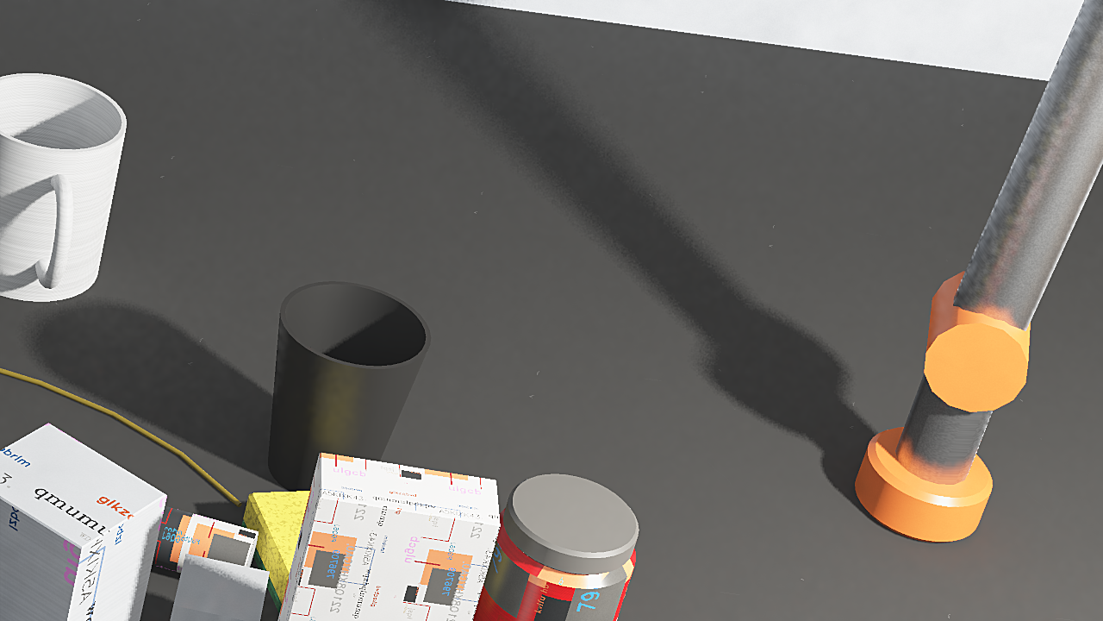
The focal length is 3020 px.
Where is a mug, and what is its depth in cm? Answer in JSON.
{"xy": [54, 184], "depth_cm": 178.8}
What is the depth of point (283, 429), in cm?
172.5
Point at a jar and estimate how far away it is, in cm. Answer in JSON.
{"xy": [560, 553], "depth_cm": 157.7}
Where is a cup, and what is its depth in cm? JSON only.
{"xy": [338, 390], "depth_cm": 168.8}
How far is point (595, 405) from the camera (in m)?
1.897
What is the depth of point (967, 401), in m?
1.808
